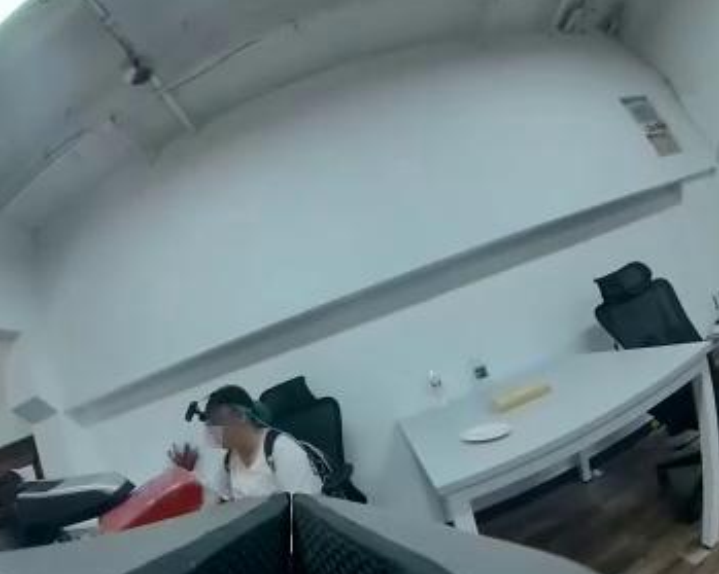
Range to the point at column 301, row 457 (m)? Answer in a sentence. Relative to the camera, the point at column 301, row 457 sits at a depth of 1.03 metres.
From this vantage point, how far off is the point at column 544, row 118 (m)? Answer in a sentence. From the viewpoint of this photo, the point at column 544, row 118 is 1.96 metres away.
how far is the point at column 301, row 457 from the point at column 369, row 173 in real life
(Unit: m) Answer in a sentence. The estimated distance from the point at column 301, row 457 to the point at column 369, row 173 is 1.54 metres.
